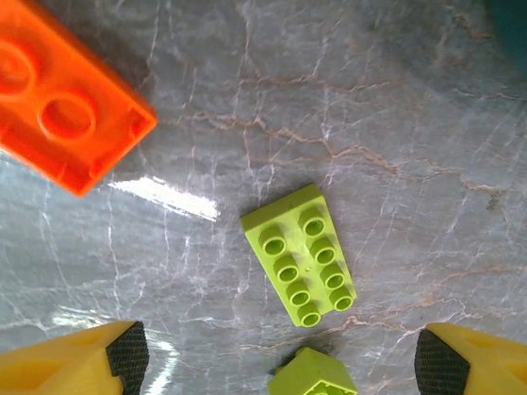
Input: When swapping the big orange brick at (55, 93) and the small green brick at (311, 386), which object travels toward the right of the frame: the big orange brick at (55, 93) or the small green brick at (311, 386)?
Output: the big orange brick
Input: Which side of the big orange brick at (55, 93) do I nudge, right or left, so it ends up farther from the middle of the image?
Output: right
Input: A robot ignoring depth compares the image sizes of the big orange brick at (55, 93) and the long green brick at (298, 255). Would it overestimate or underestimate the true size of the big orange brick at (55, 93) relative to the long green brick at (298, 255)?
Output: overestimate
